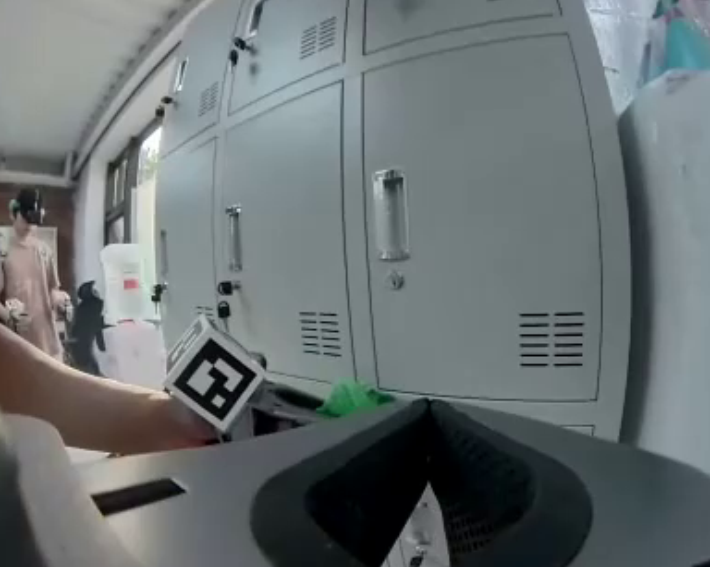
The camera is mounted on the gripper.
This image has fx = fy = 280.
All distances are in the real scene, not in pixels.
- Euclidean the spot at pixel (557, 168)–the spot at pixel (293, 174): 0.348 metres.
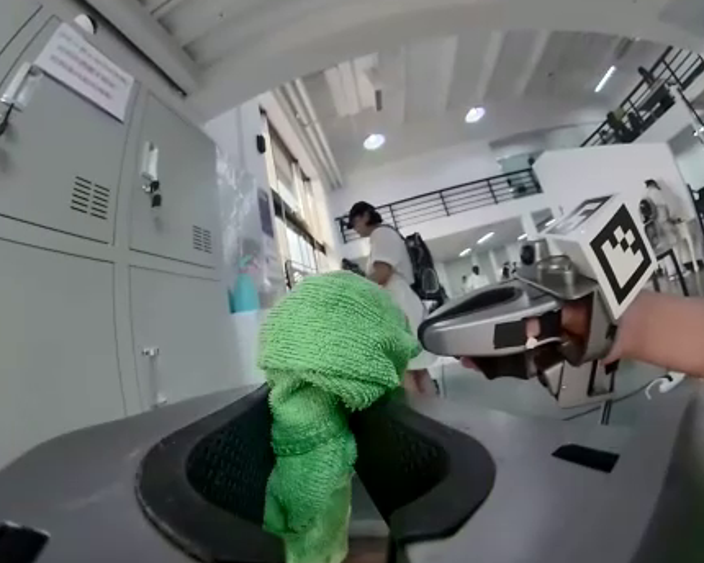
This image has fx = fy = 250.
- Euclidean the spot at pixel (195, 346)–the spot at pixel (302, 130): 5.056 metres.
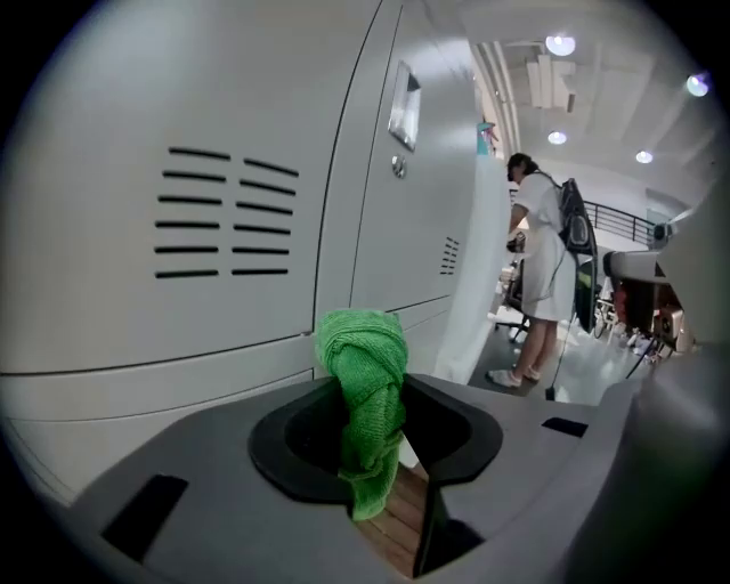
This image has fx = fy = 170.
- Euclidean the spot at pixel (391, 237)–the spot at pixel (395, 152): 0.079 metres.
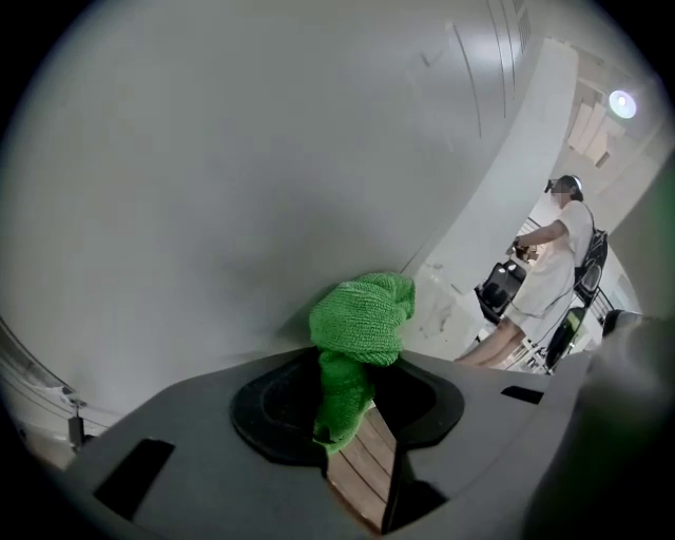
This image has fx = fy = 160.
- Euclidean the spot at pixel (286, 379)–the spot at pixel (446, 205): 0.117 metres.
